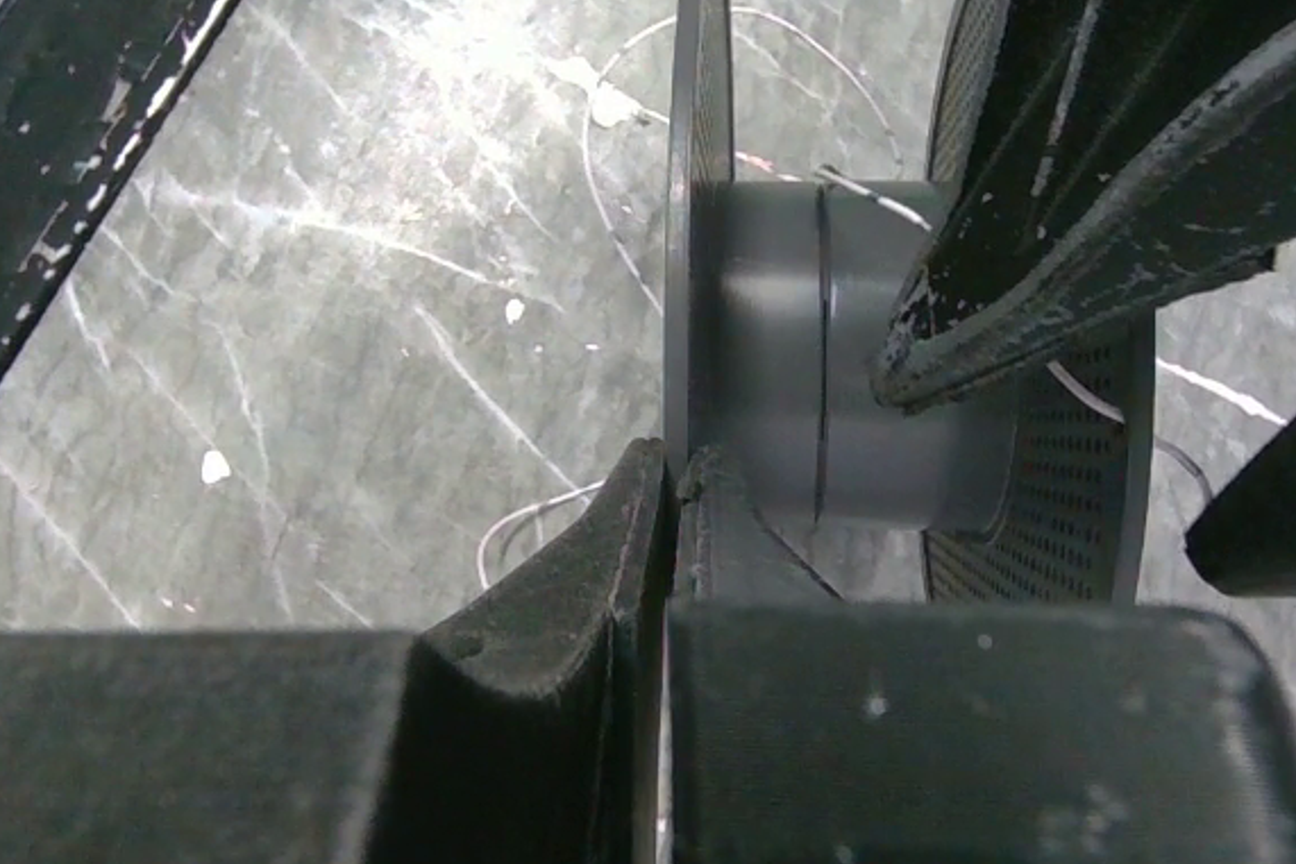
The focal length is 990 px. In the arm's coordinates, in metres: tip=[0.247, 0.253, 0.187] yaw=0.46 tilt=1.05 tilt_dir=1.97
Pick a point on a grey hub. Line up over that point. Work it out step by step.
Grey hub: pixel (800, 354)
Where the gripper would land: (648, 498)
Error right in the image: about 0.024 m
Error up in the image: about 0.023 m
Image right, in the arm's axes = (cos(yaw), sin(yaw)) = (cos(0.46), sin(0.46)) = (0.896, 0.444)
Image up, in the arm's axes = (-sin(yaw), cos(yaw)) = (-0.444, 0.896)
Move = error right * image right + error up * image up = 0.024 * (0.896, 0.444) + 0.023 * (-0.444, 0.896) = (0.011, 0.031) m
Target = tip + move = (0.247, 0.253) + (0.011, 0.031) = (0.258, 0.284) m
Distance to move = sqrt(0.011^2 + 0.031^2) = 0.033 m
Already lined up (within 0.02 m)? 0.033 >= 0.02, so no
